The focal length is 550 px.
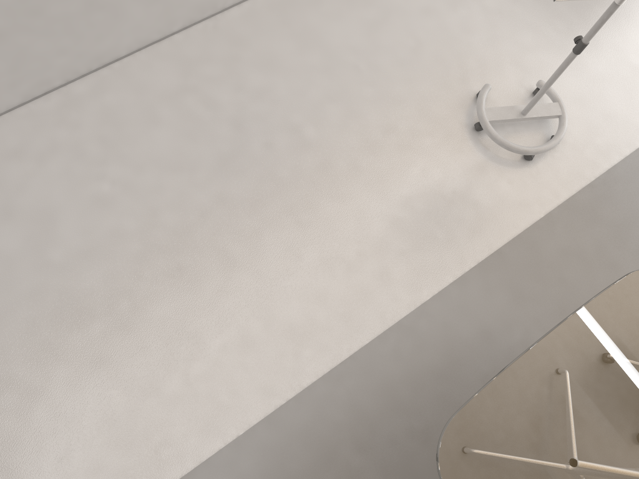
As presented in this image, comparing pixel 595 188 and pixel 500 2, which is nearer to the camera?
pixel 595 188

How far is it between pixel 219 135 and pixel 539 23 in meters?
2.20

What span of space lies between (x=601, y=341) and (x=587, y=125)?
1.72m

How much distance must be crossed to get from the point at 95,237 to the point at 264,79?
4.26 feet

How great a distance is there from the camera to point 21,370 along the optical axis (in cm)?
255

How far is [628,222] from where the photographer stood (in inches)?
125

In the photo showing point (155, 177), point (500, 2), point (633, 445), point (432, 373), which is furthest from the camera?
point (500, 2)

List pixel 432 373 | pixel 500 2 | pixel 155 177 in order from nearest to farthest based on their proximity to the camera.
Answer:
pixel 432 373 → pixel 155 177 → pixel 500 2

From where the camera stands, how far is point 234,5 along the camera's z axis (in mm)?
3357

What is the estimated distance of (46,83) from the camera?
2.97 m

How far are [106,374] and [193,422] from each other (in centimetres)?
47

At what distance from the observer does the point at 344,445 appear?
2.60 meters

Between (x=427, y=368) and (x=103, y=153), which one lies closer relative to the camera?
(x=427, y=368)

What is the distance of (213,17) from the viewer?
131 inches

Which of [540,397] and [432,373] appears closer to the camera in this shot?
[540,397]

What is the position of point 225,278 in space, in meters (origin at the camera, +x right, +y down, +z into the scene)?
(-0.48, 0.20, 2.80)

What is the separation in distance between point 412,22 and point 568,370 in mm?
2343

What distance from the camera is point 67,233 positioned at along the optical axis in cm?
279

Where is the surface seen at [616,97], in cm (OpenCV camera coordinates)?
(186, -89, 346)

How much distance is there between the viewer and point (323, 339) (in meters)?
2.76

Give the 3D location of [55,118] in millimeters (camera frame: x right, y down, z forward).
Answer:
(-1423, -652, 2988)

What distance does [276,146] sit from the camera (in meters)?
3.08

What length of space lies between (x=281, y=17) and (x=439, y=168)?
4.39 ft
